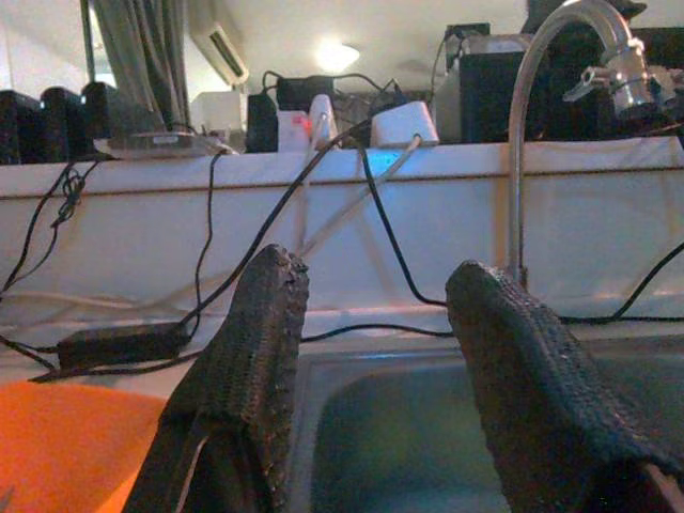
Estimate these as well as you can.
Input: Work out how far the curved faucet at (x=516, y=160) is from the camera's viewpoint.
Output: 48.6 cm
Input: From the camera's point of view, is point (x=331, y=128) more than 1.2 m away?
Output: no
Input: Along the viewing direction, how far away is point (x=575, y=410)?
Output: 5.9 cm
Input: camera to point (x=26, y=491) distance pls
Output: 22.9 cm
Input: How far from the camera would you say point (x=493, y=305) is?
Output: 8.3 cm
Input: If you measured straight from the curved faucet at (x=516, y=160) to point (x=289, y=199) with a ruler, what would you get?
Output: 26.4 cm
